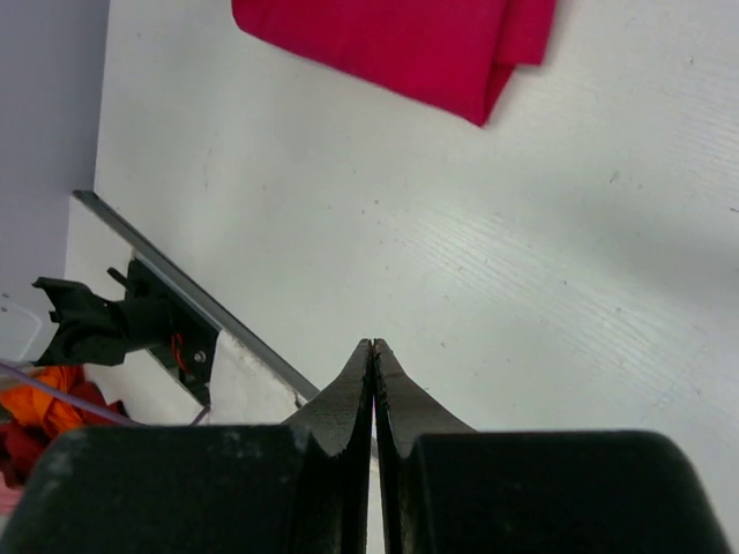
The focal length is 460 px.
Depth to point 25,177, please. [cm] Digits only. 63.1
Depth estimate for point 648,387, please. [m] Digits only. 0.262
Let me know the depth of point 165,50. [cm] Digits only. 50.5
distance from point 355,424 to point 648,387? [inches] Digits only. 9.6
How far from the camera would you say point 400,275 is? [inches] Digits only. 14.0
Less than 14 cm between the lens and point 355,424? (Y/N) Y
